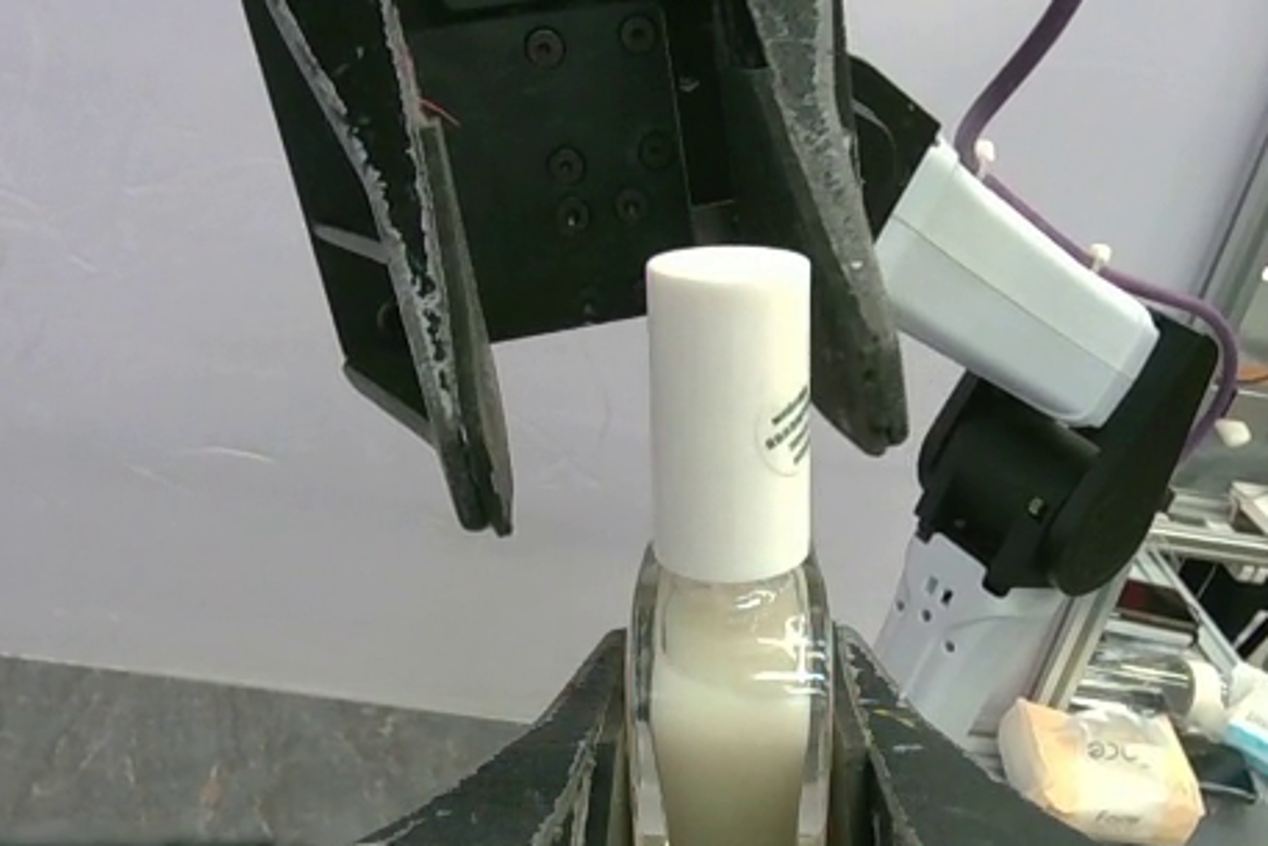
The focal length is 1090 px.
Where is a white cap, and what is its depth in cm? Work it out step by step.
Location: (728, 309)
Endpoints: (653, 414), (808, 414)
Span in the image = 808 − 653 = 155 px
Real span ≈ 1.4 cm
Distance = focal length × real span ÷ span in the image = 1090 × 1.4 ÷ 155 = 9.8 cm
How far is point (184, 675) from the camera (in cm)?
85.0
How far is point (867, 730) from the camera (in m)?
0.107
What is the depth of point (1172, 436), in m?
0.455
